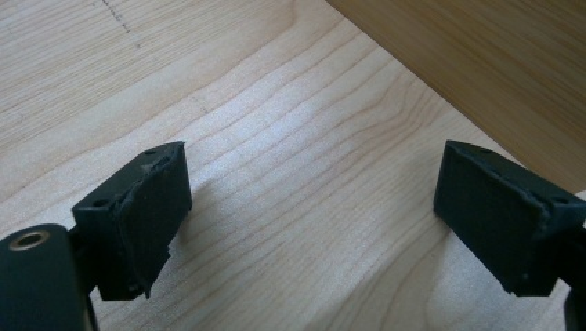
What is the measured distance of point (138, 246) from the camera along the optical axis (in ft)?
0.208

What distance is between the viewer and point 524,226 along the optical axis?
0.063 m

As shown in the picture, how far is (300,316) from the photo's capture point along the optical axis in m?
0.086

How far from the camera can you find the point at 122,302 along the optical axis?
8.5 centimetres

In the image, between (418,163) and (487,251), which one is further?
(418,163)

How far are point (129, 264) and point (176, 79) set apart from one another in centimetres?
8.2

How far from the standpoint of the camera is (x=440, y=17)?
0.099 metres

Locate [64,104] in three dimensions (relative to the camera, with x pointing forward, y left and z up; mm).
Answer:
(114, 88, 24)

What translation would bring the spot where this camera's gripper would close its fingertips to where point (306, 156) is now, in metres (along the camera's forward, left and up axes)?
(-0.005, 0.005, 0.005)

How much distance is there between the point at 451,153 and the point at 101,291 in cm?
9.2

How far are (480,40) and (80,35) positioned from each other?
15.6cm

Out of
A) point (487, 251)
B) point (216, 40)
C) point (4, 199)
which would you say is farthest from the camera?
point (216, 40)

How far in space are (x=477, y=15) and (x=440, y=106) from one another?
35 mm

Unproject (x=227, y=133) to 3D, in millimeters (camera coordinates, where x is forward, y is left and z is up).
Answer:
(110, 24, 12)

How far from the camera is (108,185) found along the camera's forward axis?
0.212 feet

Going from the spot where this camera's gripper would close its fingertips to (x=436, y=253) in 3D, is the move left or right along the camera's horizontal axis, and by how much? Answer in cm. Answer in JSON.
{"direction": "right", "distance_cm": 3.5}

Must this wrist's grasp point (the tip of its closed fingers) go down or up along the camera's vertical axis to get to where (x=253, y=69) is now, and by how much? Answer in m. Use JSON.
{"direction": "up", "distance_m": 0.041}

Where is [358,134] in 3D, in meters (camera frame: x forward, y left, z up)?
(0.110, -0.024, 0.012)

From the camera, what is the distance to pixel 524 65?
3.40 inches

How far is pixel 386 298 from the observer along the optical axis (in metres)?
0.088

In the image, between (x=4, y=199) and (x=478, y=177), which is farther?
(x=4, y=199)

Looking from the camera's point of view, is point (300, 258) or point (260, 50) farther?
point (260, 50)

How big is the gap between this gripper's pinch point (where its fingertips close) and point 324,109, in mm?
24

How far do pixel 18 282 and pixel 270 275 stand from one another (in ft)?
0.190

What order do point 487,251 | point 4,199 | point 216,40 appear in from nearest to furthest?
point 487,251 → point 4,199 → point 216,40

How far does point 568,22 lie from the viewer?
0.073 m

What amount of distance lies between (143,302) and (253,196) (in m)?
0.045
